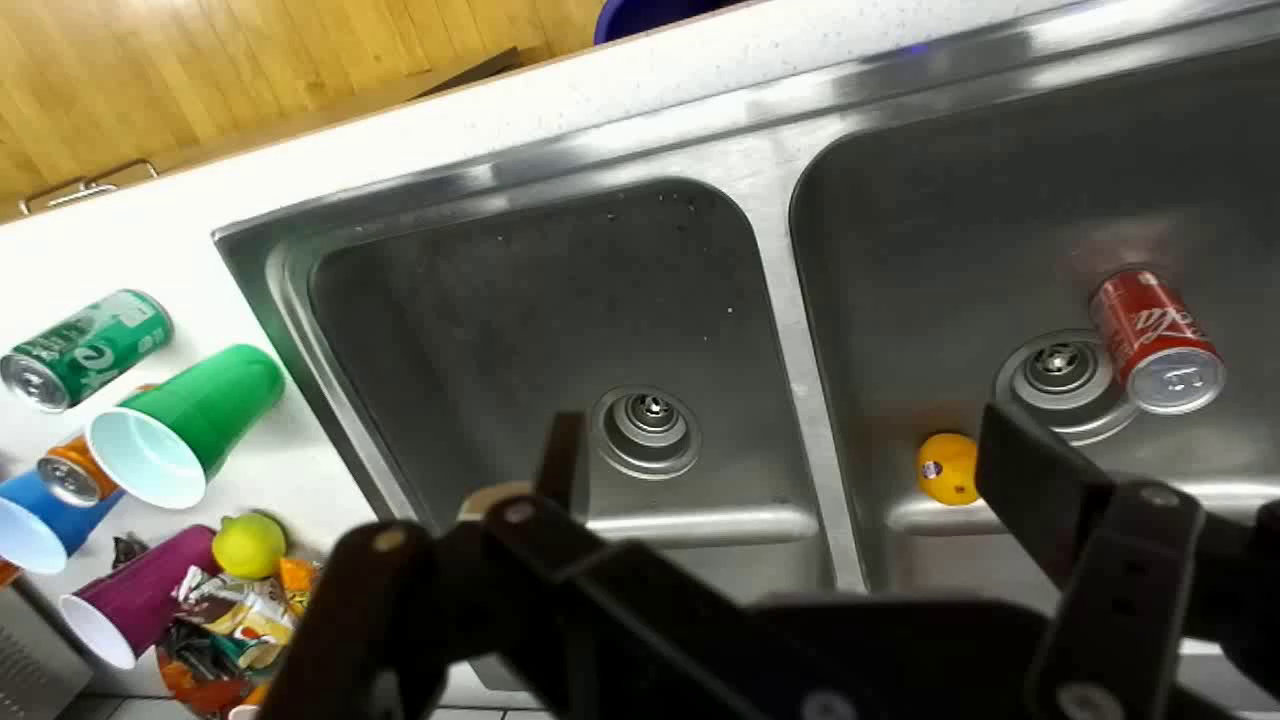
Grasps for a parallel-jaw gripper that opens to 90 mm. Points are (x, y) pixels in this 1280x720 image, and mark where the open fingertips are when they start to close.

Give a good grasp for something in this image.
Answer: [[1100, 380], [1223, 328]]

